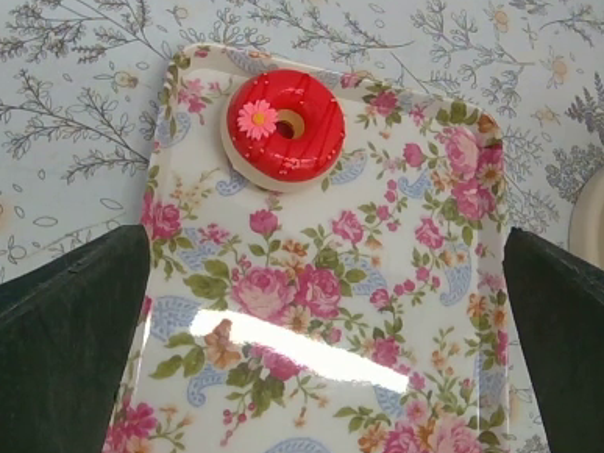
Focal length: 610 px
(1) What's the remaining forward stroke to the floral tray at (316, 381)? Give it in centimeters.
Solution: It's 3.8 cm.
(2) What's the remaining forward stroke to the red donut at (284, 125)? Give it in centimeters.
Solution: It's 14.7 cm.
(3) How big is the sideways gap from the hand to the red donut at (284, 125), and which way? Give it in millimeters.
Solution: Estimate: 25 mm to the left.
